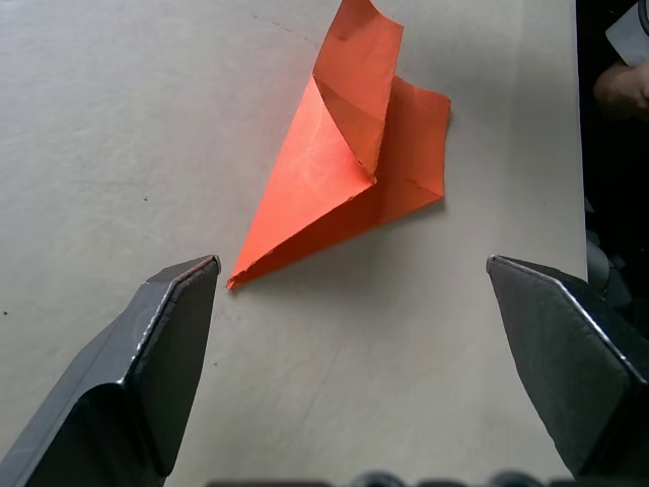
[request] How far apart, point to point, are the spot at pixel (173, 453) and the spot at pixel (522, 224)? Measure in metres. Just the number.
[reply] 0.179
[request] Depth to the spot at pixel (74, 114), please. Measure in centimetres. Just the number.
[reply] 14.8
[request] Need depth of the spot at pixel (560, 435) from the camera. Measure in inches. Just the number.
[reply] 2.8
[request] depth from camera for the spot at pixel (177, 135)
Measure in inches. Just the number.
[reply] 6.2
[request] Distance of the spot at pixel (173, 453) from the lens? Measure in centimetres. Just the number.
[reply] 7.1
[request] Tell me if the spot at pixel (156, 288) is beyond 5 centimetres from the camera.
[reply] yes
